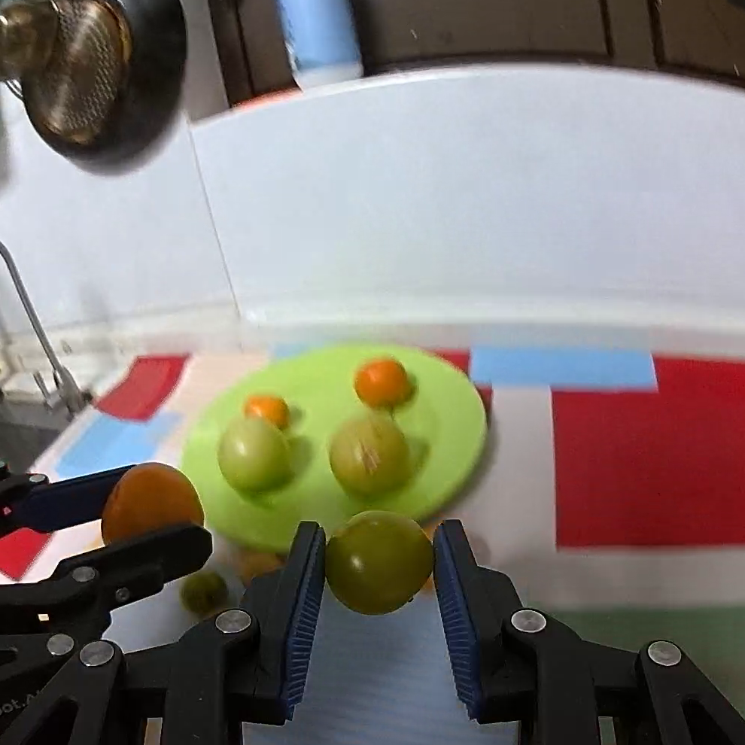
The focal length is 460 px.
Query: Which side of centre would the orange at pixel (152,497) appear on in a copy of this photo wrongly mirrored left-to-right twice, right or left?
Result: left
Query: Is the green fruit at pixel (378,561)'s pixel column index in the image lower than the tap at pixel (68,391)'s?
Result: no
Query: If a fog effect that thickens with distance were added to this image, which of the tap or the orange at pixel (152,497) would stay more clearly visible?
Result: the orange
Query: From the camera's view, which side of the green fruit at pixel (378,561) faces away from the tap, left or right, so a sideways reach there won't hit the tap?
Result: right
Query: To focus on the green fruit at pixel (378,561) instead of the tap, should a photographer set the lens nearer or farther?
Result: nearer
Query: Say someone nudges the orange at pixel (152,497) straight toward the middle of the picture. Would it slide right or left?
Result: right
